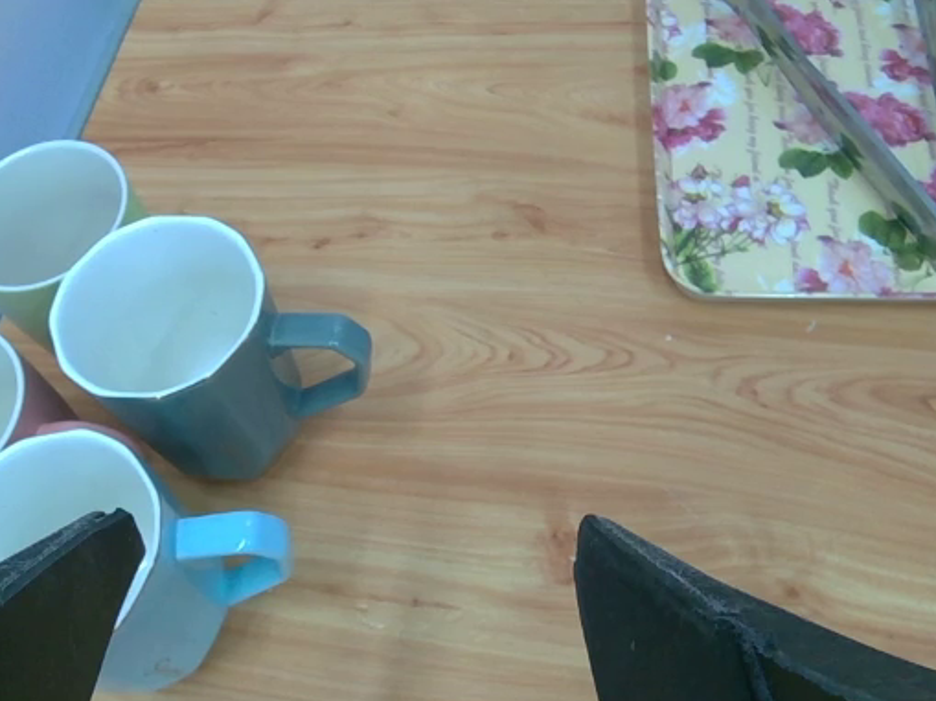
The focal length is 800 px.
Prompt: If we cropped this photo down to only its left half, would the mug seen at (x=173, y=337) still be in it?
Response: yes

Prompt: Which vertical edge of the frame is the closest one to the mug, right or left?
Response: left

